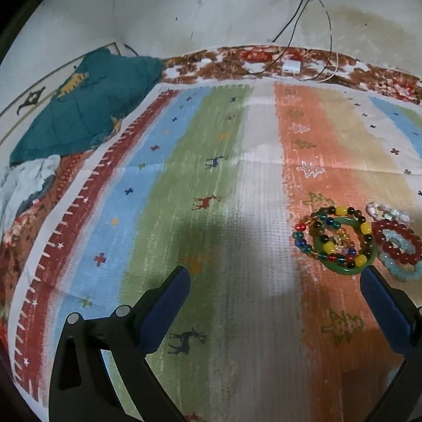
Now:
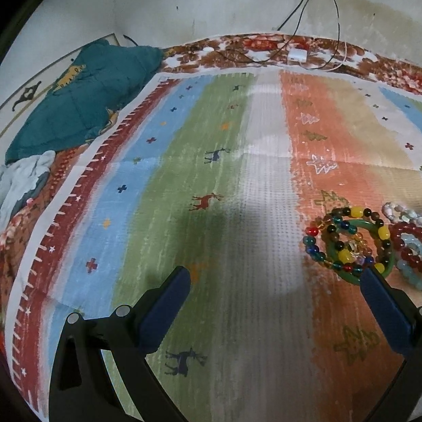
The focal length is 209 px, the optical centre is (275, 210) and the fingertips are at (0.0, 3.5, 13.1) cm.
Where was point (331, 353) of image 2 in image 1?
[319, 334]
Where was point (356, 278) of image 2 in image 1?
[341, 267]
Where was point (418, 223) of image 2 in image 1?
[400, 220]
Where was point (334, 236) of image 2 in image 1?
[319, 231]
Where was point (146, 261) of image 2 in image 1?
[153, 254]
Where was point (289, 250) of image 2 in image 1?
[280, 244]
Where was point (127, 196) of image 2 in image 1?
[134, 198]
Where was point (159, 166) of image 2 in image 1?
[163, 171]
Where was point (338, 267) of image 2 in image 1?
[323, 257]
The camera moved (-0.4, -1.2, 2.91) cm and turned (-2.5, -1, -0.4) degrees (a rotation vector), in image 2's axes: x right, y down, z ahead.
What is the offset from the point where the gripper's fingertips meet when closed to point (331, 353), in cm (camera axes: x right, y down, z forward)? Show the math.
In image 1: (319, 334)
Lens distortion: too large to triangulate
Depth ≈ 13.7 cm
Right of the camera ≈ 4.6 cm
Down from the camera ≈ 11.6 cm
From the fingertips = (right, down, depth) - fingertips = (4.6, 11.6, 13.7) - (0.0, 3.5, 13.1) = (4.6, 8.1, 0.6) cm
Between the fingers? no
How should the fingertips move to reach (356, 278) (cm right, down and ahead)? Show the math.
In image 1: (341, 267)
Lens distortion: too large to triangulate
Depth ≈ 17.6 cm
Right of the camera ≈ 7.4 cm
Down from the camera ≈ 6.2 cm
From the fingertips = (right, down, depth) - fingertips = (7.4, 6.2, 17.6) - (0.0, 3.5, 13.1) = (7.4, 2.7, 4.5) cm
Between the fingers? no
